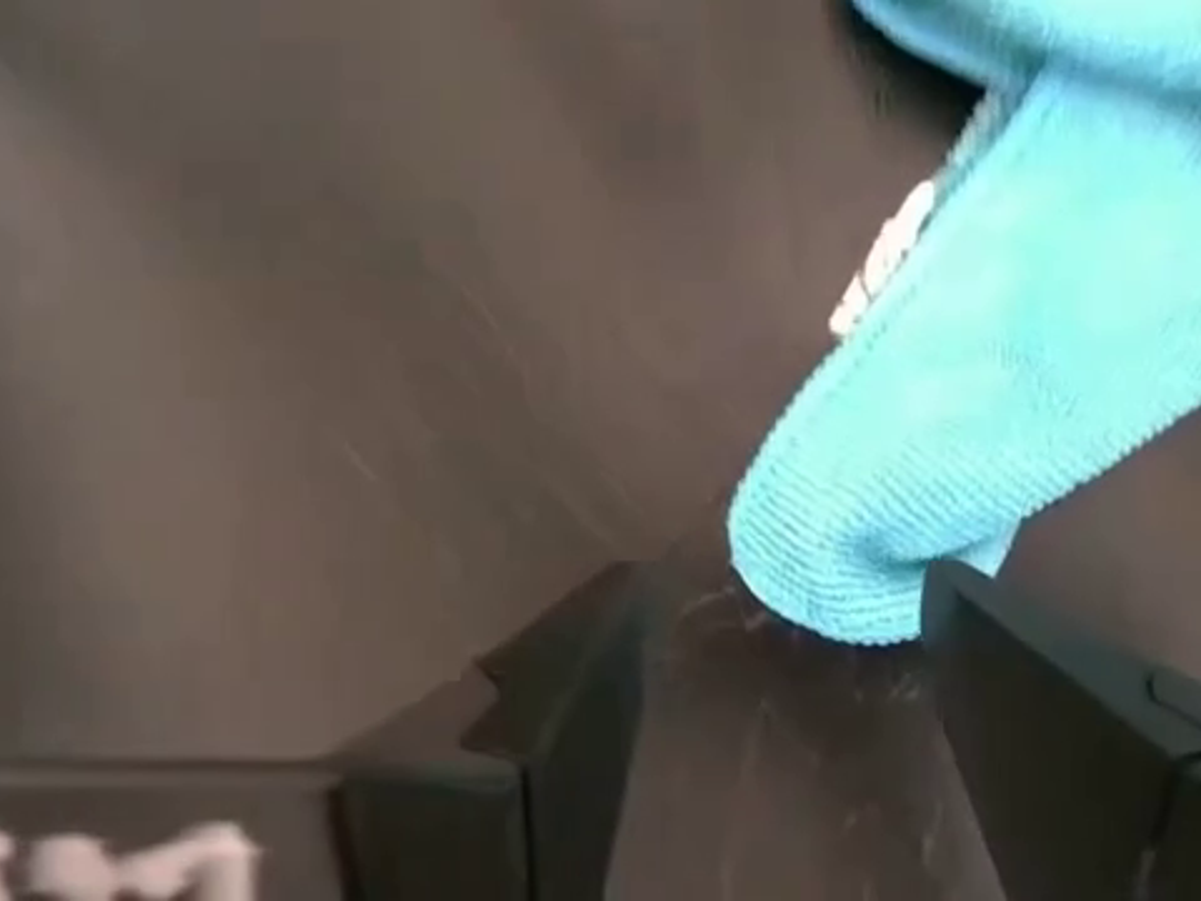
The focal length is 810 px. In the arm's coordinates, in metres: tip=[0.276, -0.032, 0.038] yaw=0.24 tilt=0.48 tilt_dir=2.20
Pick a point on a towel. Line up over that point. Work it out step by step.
Towel: at (1102, 376)
Spot straight below the gripper: (802, 580)
Offset right in the picture ≈ 0.051 m
Offset up in the picture ≈ 0.034 m
Picture right, in the arm's axes = (cos(yaw), sin(yaw)) = (cos(0.24), sin(0.24)) = (0.971, 0.238)
Picture up, in the arm's axes = (-sin(yaw), cos(yaw)) = (-0.238, 0.971)
Move = offset right * picture right + offset up * picture up = 0.051 * (0.971, 0.238) + 0.034 * (-0.238, 0.971) = (0.041, 0.045) m
Target = tip + move = (0.276, -0.032) + (0.041, 0.045) = (0.317, 0.013) m
Length of the move = sqrt(0.041^2 + 0.045^2) = 0.061 m
Lined up already (within 0.02 m)? 0.061 >= 0.02, so no
